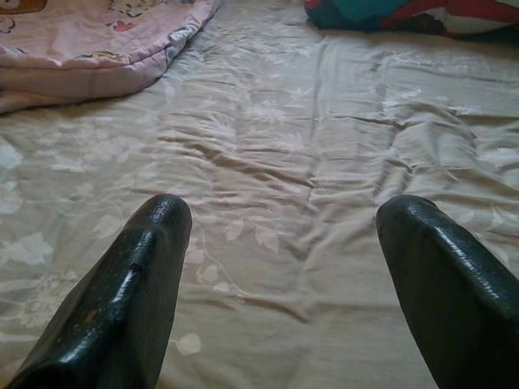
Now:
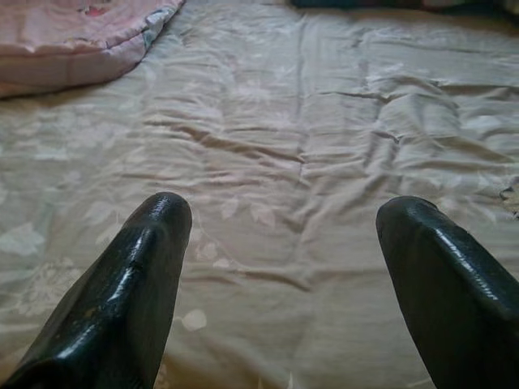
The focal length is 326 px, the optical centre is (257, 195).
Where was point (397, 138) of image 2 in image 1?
[410, 168]
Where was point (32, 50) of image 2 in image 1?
[60, 64]
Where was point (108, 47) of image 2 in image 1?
[130, 63]
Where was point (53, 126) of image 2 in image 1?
[72, 137]
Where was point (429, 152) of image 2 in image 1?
[442, 184]
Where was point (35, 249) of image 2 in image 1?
[42, 259]
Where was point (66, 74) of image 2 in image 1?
[88, 87]
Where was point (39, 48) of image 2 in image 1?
[66, 62]
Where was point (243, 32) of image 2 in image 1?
[263, 52]
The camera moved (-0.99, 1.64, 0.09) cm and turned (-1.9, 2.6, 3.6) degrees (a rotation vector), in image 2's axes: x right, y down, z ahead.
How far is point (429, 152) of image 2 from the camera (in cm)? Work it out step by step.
Match in image 1: (442, 184)
Lens distortion: small
Corrected for the turn = (442, 184) rotated by (1.9, -2.6, -3.6) degrees = (422, 163)
Shift in y = 163 - 152 = 11 px
Pixels from centre = 163 - 195 = -32 px
Depth = (focal length * move down - pixels from centre * move ahead) / shift = (326 * 1.64 - (-32) * 0.09) / 11 = (534.64 - (-2.88)) / 11 = 537.52 / 11 = 48.9 cm
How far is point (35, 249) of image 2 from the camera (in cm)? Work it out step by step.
Match in image 1: (42, 259)
Lens distortion: small
Corrected for the turn = (42, 259) rotated by (1.9, -2.6, -3.6) degrees = (26, 264)
Shift in y = 264 - 249 = 15 px
Pixels from centre = 264 - 195 = 69 px
Depth = (focal length * move down - pixels from centre * move ahead) / shift = (326 * 1.64 - 69 * 0.09) / 15 = (534.64 - 6.21) / 15 = 528.43 / 15 = 35.2 cm
